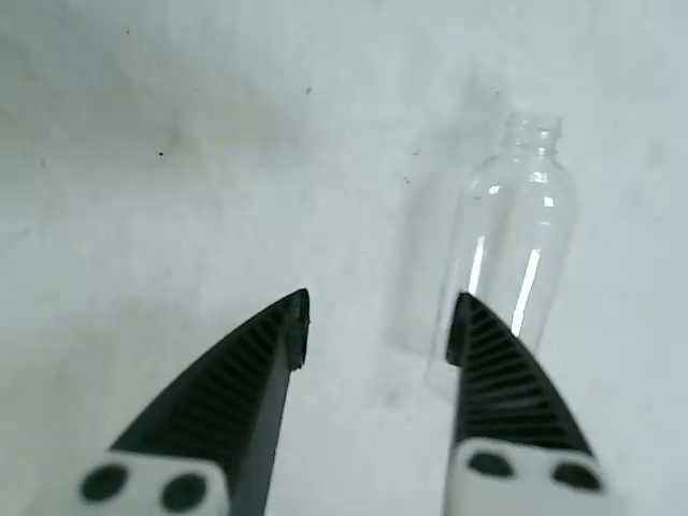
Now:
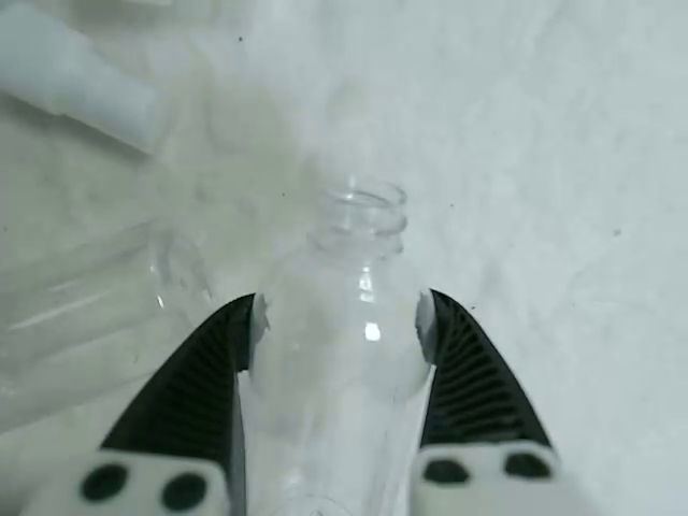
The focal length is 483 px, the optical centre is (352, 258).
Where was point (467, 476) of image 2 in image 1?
on the gripper
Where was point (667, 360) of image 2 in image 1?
[363, 231]
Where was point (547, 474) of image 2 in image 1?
on the gripper
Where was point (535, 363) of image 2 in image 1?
[233, 220]
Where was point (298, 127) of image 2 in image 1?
out of view
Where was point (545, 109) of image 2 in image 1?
out of view
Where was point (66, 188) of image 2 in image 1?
out of view
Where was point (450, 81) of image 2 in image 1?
out of view
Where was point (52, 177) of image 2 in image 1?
out of view
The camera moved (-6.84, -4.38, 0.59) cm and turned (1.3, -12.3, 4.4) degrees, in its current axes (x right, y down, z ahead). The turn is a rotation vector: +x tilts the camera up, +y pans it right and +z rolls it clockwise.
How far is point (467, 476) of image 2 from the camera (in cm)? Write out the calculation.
In image 1: it moves with the camera, so can't triangulate
Estimated depth: about 7.5 cm
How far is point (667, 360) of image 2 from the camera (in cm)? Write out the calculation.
In image 1: (363, 231)
Lens distortion: small
Without the rotation = (363, 231) rotated by (-1.3, 12.3, -4.4) degrees = (467, 237)
Shift in x = 467 - 667 = -200 px
Pixels from centre = 467 - 352 = 115 px
Depth = (focal length * move right - pixels from centre * move ahead) / shift = (483 * (-6.84) - 115 * 0.59) / (-200) = (-3303.72 - 67.85) / (-200) = -3371.57 / (-200) = 16.9 cm
